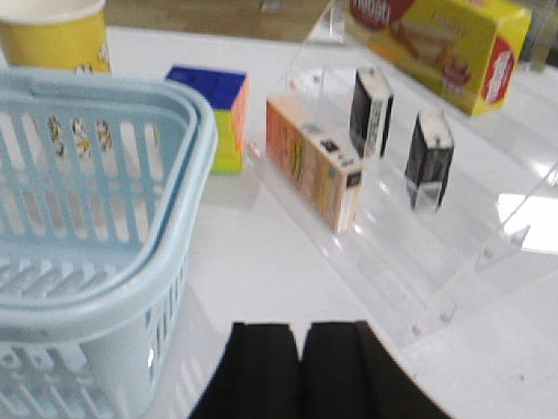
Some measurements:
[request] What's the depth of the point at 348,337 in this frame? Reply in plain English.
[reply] Depth: 107 mm.
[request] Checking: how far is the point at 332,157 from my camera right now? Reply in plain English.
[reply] Around 512 mm.
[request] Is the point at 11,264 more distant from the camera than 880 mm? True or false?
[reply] False
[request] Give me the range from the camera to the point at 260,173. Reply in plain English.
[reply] Around 627 mm.
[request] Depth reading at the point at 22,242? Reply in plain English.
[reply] I'd estimate 510 mm.
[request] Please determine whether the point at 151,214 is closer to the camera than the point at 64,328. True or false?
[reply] False
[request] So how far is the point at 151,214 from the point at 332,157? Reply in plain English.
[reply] approx 175 mm
